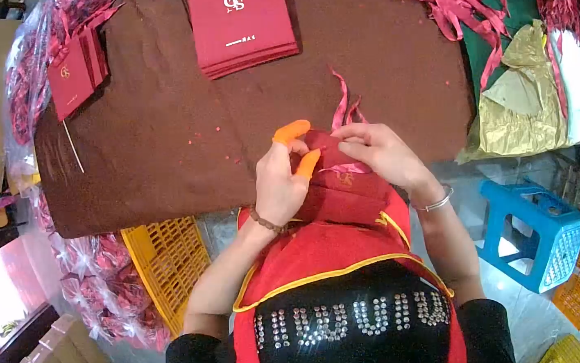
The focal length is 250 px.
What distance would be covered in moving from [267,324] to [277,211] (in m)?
0.131

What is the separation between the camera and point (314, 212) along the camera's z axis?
35.6 cm

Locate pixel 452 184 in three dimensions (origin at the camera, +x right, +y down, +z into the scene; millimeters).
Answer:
(639, 2, 844)

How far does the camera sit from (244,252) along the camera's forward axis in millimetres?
295

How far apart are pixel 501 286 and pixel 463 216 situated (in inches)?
23.90

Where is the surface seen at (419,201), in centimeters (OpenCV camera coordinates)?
(15.7, 2.3, 27.7)

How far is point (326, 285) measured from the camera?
206 mm

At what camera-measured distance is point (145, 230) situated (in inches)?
26.08

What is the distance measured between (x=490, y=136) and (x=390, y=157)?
0.764ft

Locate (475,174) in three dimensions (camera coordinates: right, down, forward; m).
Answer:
(0.760, -0.044, 0.835)

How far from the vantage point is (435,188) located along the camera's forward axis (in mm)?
264

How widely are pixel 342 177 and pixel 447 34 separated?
297mm

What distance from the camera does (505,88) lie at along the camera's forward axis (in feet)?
0.948

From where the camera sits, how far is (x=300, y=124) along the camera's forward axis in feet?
0.941

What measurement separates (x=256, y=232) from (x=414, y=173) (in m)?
0.197

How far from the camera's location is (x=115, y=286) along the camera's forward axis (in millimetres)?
519

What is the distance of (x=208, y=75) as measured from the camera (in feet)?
1.121
